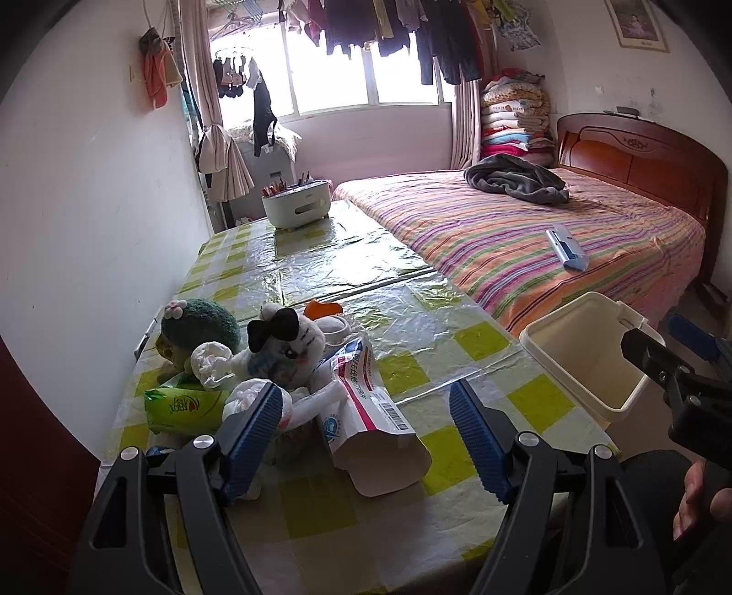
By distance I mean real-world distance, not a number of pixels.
(1) How distant is the point at [229, 183] from the point at [258, 158]?
Solution: 35.0 cm
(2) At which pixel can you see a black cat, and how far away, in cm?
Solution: This photo doesn't show any black cat.
(3) Give a pixel on the green plush, and its distance along the optical axis in cm.
Solution: [201, 320], 29.7 cm
(4) Please estimate how far the point at [379, 190] lies from the point at [274, 522].
Solution: 120.8 cm
